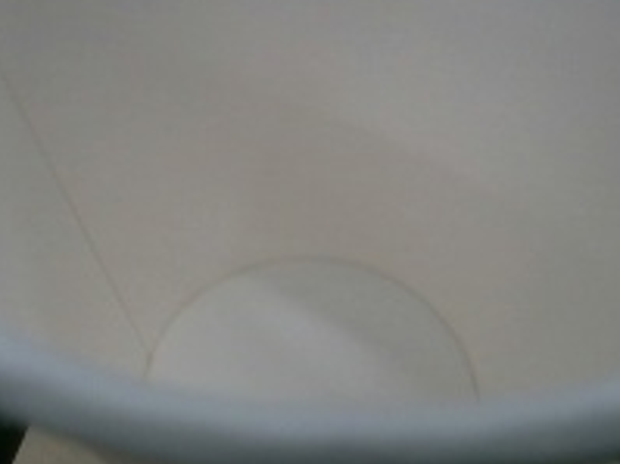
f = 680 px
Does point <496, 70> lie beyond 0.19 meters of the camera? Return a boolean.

False

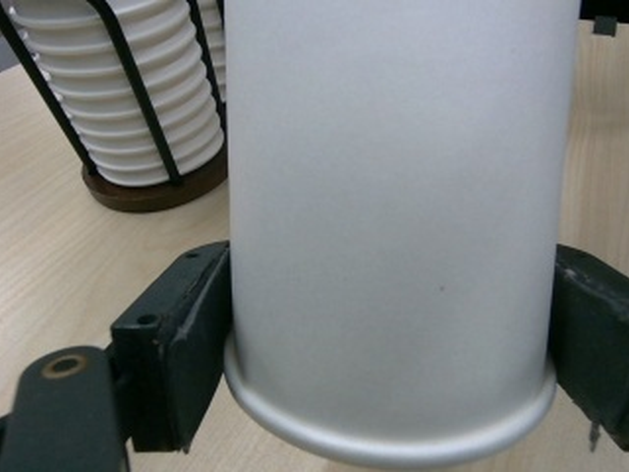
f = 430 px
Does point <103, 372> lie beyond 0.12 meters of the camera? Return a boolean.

False

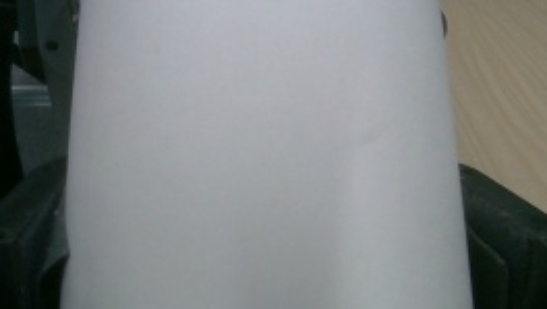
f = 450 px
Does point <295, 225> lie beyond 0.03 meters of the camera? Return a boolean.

True

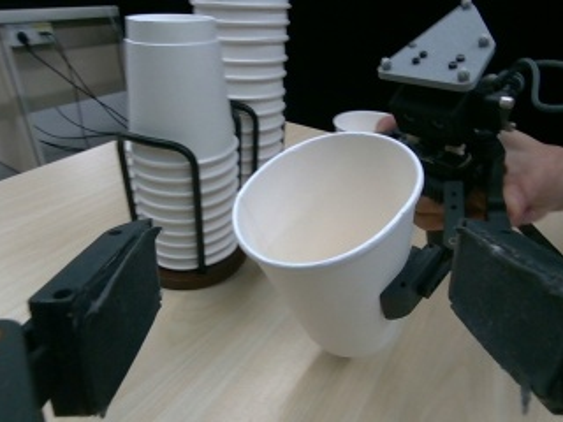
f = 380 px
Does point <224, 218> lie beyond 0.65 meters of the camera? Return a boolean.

False

